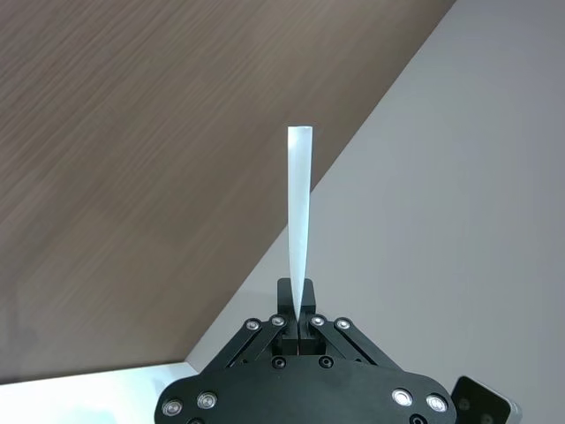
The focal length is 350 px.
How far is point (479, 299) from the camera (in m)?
0.54
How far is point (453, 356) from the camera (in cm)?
53.1
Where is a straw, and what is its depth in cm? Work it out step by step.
Position in the image: (300, 213)
Edges: (300, 126), (300, 306)
Span in pixels = 306 - 126 = 180 px
Real span ≈ 8.0 cm
Distance = focal length × real span / span in pixels = 350 × 8.0 / 180 = 15.6 cm
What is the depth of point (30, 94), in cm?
22.6
